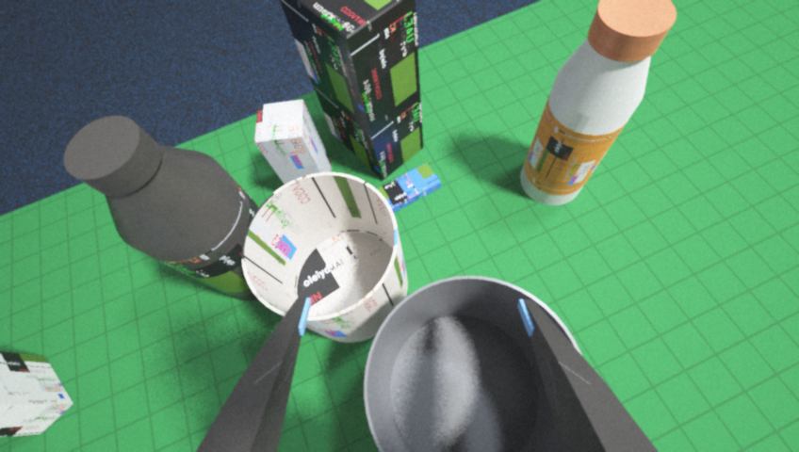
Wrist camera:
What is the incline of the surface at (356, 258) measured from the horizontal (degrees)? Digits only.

0

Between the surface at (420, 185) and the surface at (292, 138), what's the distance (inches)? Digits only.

3.8

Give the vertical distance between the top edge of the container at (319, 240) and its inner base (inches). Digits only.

2.9

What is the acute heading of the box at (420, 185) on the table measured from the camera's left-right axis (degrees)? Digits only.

29

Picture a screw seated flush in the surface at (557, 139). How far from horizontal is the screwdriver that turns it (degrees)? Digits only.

0

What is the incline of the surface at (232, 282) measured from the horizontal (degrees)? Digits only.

90

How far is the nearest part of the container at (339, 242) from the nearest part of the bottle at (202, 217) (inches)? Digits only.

0.3

